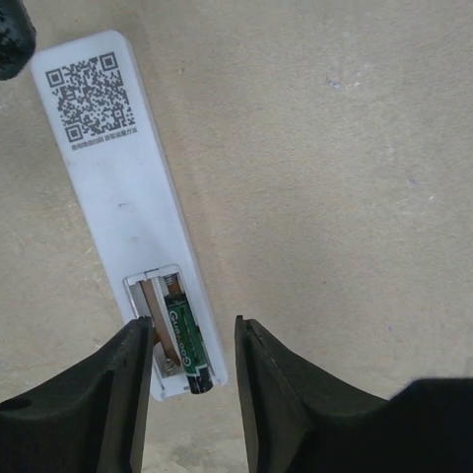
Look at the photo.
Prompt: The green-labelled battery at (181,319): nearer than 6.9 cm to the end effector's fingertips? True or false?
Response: True.

